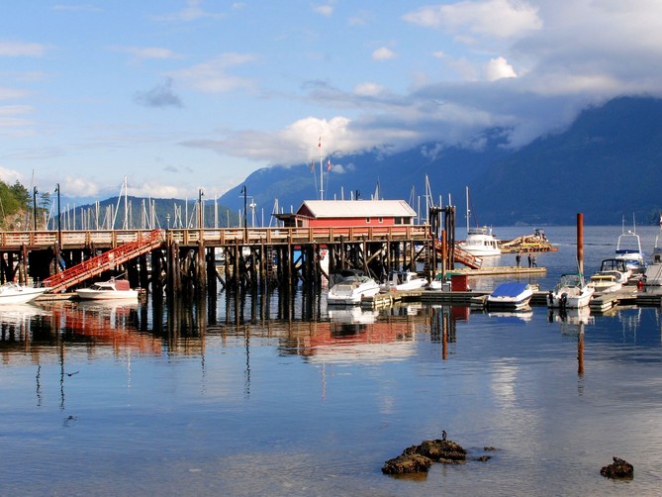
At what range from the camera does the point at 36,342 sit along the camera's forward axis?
50.6m

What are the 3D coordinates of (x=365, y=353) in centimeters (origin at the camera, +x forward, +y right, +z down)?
(4595, 169, 516)

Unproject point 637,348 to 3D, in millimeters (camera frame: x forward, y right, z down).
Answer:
(46904, 15286, 5006)

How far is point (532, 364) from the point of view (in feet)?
138

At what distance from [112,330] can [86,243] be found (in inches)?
960

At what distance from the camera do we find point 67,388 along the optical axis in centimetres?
3723

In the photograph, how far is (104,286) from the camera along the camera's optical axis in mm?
75296

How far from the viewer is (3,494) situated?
24.4 meters

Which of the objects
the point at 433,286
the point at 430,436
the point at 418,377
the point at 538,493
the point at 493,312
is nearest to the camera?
the point at 538,493

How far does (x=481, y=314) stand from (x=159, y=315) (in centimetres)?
2233

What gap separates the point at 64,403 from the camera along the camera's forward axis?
3452 centimetres

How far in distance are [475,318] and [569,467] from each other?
36252 mm

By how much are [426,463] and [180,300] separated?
52587 millimetres

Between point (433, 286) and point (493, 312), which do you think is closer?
point (493, 312)

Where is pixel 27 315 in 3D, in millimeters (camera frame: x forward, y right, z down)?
(63651, -20650, 4542)

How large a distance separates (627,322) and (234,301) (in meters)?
32.1

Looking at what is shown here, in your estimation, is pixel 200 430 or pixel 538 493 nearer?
pixel 538 493

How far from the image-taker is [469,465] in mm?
26000

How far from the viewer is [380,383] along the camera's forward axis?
123ft

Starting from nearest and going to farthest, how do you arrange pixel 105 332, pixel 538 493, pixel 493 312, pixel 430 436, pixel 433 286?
pixel 538 493
pixel 430 436
pixel 105 332
pixel 493 312
pixel 433 286

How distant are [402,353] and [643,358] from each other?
1124 cm

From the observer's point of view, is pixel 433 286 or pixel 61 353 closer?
pixel 61 353

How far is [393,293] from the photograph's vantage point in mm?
74479
